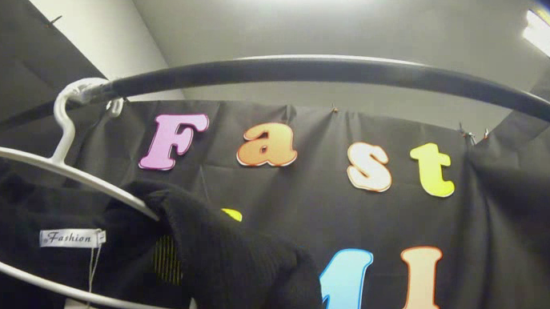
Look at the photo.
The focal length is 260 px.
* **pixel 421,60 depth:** 1.92 m
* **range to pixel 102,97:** 0.16 m
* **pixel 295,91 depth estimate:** 2.61 m
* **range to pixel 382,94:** 2.39 m
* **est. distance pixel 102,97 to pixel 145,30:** 2.69 m
